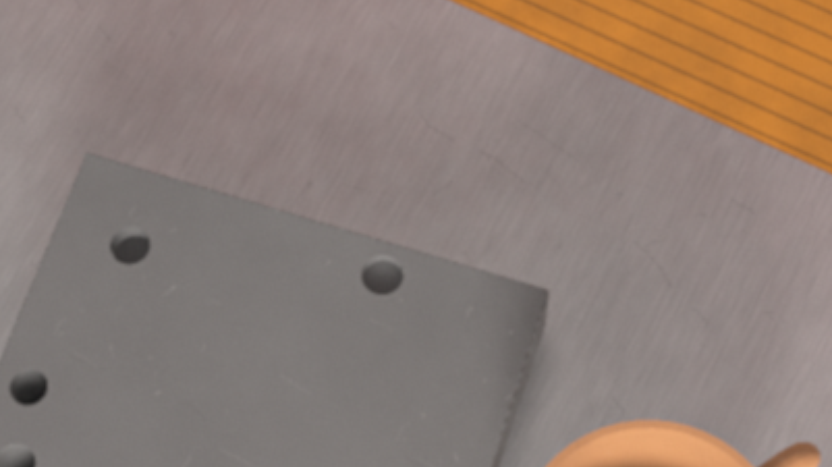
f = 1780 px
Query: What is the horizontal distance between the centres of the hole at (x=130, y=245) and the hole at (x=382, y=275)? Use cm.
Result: About 10 cm
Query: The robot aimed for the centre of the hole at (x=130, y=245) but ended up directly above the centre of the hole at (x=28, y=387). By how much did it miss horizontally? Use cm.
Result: About 7 cm
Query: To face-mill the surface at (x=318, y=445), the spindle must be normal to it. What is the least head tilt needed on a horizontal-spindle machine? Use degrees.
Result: About 90°
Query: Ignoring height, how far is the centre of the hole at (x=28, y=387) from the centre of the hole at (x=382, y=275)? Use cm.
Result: About 14 cm
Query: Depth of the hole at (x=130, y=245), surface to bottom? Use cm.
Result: About 1 cm
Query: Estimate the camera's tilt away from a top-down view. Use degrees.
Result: About 22°
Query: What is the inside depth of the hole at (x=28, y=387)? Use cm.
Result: About 3 cm
